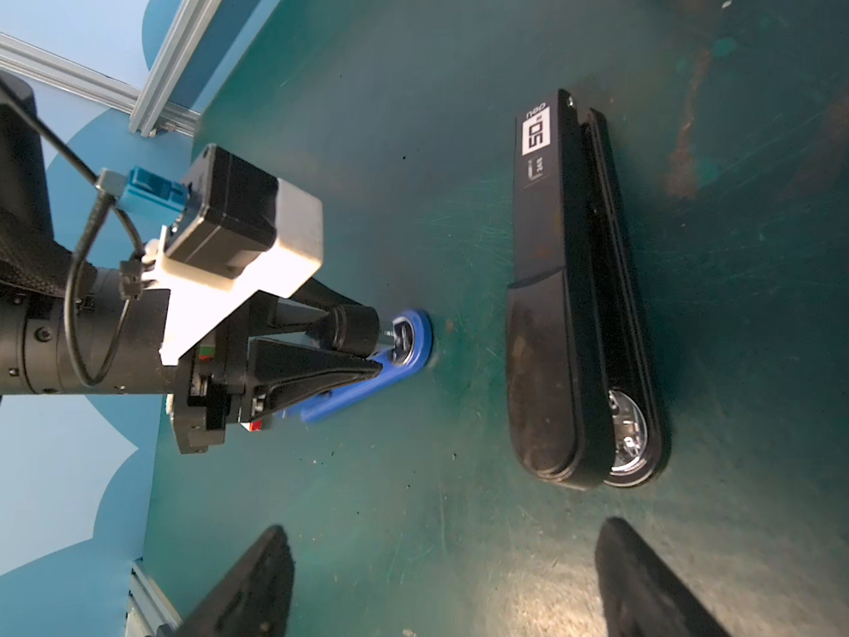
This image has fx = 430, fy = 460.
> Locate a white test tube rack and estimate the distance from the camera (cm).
Not in view
